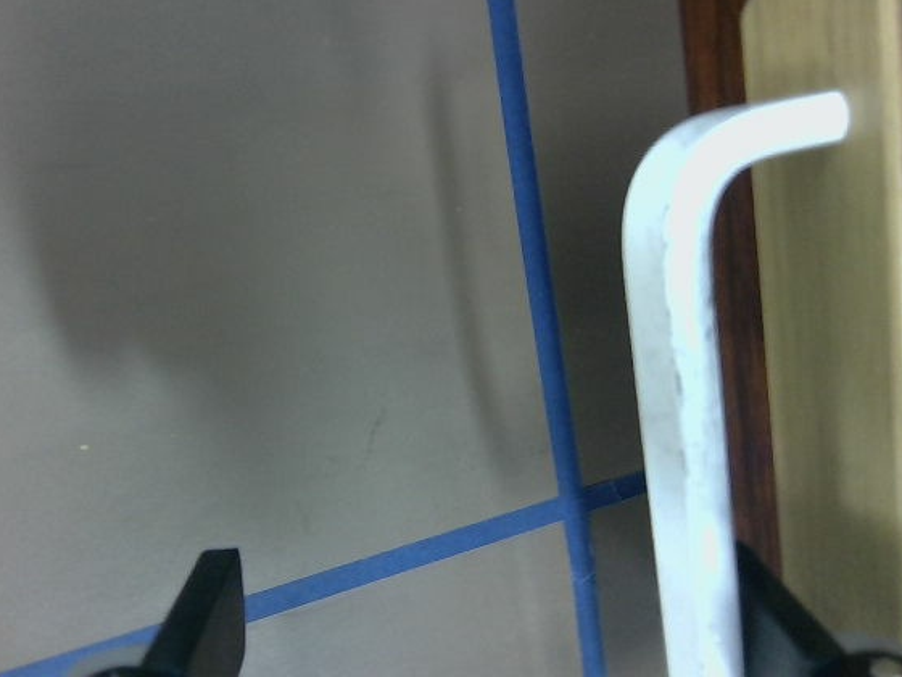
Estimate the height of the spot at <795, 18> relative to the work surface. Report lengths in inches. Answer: Measured up from the work surface, the spot at <795, 18> is at 5.3 in.
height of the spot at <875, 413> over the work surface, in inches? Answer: The spot at <875, 413> is 5.9 in above the work surface.
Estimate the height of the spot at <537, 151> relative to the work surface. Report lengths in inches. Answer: The spot at <537, 151> is 0.0 in above the work surface.
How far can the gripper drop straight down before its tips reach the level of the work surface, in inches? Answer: The fingertips are 4.1 in off the work surface.
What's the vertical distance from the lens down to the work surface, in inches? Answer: The lens's height over the work surface is 9.5 in.
